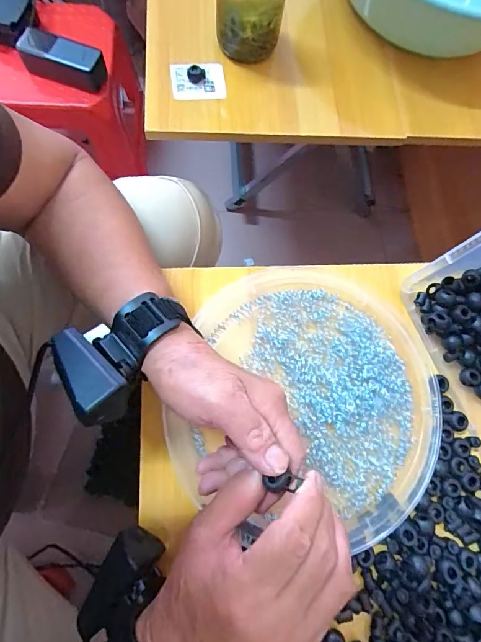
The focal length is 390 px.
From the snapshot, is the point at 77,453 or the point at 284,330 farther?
the point at 77,453

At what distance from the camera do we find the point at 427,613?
303mm

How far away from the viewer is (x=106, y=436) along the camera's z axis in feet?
2.510

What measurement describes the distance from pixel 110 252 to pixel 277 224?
698 millimetres

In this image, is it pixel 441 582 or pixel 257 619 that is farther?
pixel 441 582

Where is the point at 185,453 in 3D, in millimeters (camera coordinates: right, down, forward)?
(-43, 106, 331)

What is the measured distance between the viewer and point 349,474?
1.091 ft

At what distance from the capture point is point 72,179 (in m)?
0.304

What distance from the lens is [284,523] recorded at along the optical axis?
8.47 inches

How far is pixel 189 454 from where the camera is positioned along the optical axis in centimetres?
33.2

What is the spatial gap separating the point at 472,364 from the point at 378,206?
0.667m

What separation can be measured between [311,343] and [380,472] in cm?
12.3

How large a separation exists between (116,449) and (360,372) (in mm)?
573

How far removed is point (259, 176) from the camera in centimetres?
80.1

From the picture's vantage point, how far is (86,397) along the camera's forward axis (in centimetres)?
25.3

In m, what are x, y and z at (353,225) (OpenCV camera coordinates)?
(0.301, -0.254, 0.982)

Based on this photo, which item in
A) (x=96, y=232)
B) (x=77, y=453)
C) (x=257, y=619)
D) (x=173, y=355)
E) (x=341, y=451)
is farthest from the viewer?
(x=77, y=453)

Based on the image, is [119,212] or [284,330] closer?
[119,212]

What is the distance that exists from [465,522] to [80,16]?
0.919 m

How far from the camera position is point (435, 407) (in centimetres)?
34.6

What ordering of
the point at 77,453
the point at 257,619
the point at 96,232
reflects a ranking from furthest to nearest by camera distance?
the point at 77,453 → the point at 96,232 → the point at 257,619

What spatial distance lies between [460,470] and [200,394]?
10.07 inches

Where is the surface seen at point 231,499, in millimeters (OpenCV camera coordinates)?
(-4, 105, 241)
